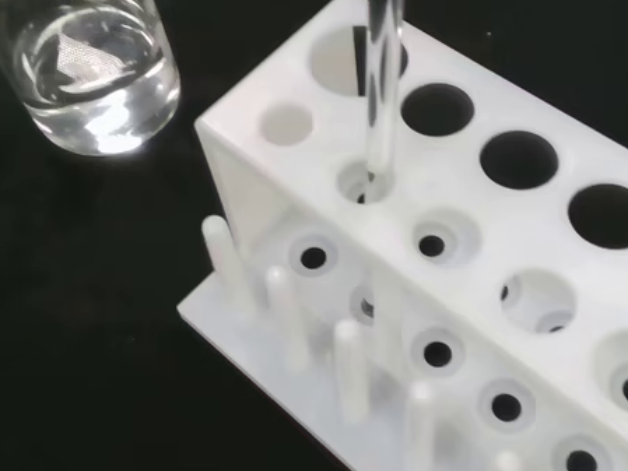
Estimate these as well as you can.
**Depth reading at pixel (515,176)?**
Around 24.3 cm

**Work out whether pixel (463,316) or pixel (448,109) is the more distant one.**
Pixel (448,109)

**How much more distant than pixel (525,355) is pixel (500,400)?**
Around 8.2 cm

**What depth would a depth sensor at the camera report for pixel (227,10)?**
Around 39.6 cm

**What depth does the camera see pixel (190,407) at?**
Around 30.3 cm

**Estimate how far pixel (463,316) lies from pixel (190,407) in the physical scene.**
Around 12.6 cm

